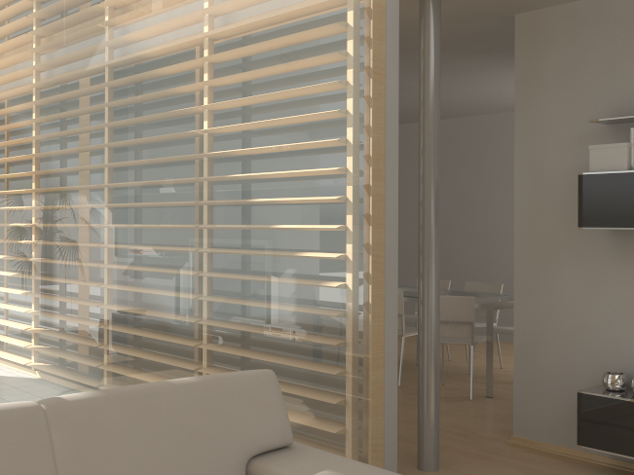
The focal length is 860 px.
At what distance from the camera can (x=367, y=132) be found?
4521mm

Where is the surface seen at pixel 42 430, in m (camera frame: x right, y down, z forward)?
(-0.80, 0.56, 2.53)

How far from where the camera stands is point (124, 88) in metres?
3.60

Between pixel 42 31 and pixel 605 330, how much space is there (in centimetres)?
343

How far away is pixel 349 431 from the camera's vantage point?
4464mm

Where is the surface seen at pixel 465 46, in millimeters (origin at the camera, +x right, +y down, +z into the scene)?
(1100, -1423, 6385)

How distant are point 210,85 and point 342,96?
0.80 metres

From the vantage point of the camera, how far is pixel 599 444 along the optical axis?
183 inches

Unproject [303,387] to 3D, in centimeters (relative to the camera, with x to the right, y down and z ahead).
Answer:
(-7, 74, 426)

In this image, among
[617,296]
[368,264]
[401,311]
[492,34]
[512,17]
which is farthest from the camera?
[401,311]

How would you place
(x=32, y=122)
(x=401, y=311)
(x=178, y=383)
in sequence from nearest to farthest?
1. (x=178, y=383)
2. (x=32, y=122)
3. (x=401, y=311)

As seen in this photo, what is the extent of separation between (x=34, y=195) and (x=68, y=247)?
249 mm

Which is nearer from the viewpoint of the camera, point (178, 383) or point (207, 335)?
point (178, 383)

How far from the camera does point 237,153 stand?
3.98m

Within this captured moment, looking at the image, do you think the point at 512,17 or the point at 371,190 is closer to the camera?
the point at 371,190

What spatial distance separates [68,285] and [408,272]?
26.8 ft

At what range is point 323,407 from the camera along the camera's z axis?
4.35 meters

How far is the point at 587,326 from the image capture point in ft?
16.5

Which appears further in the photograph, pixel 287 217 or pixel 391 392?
pixel 391 392

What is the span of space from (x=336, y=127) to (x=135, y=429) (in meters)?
2.14

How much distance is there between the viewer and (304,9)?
423 centimetres

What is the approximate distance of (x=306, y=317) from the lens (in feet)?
14.0

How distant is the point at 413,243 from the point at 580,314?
20.4ft
